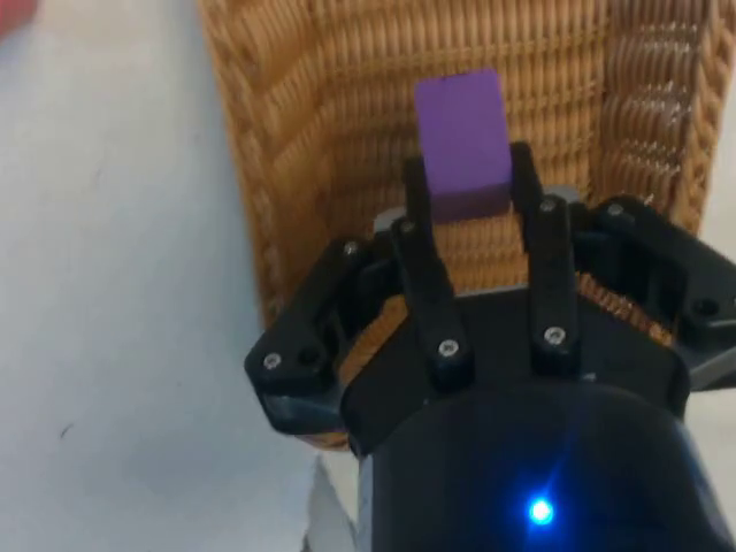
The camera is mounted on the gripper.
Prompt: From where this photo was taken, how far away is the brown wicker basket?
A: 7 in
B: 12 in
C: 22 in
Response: B: 12 in

